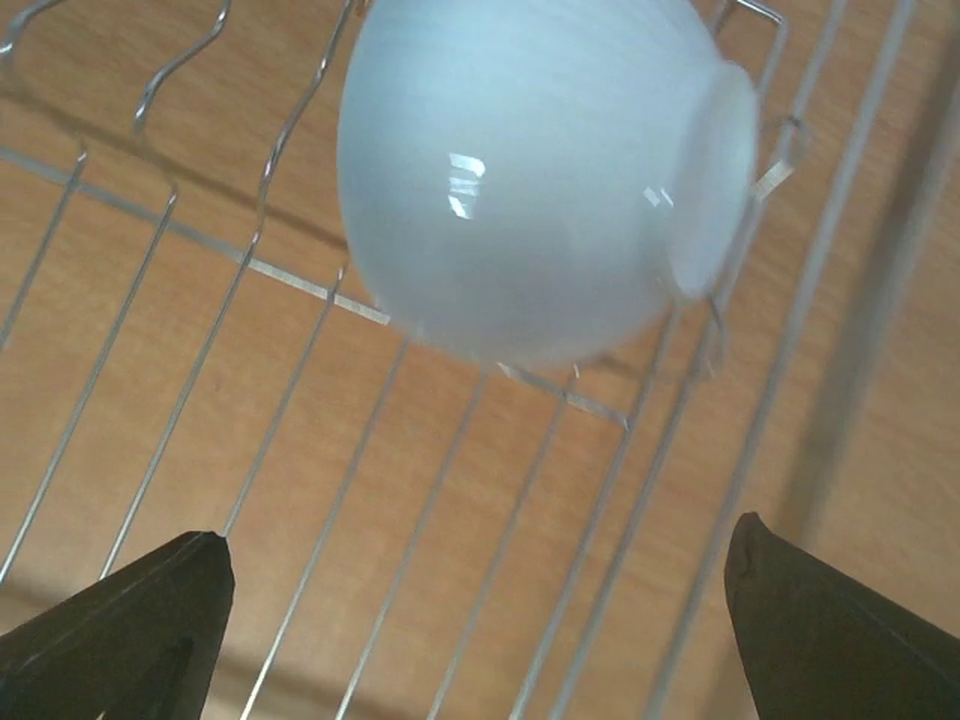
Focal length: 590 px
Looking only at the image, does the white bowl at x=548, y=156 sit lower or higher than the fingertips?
higher
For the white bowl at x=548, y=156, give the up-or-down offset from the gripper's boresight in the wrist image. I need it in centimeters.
up 6 centimeters
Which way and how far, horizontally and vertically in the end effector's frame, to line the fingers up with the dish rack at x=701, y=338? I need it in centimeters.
right 9 centimeters / down 3 centimeters
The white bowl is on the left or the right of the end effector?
right
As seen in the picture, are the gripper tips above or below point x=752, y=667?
above
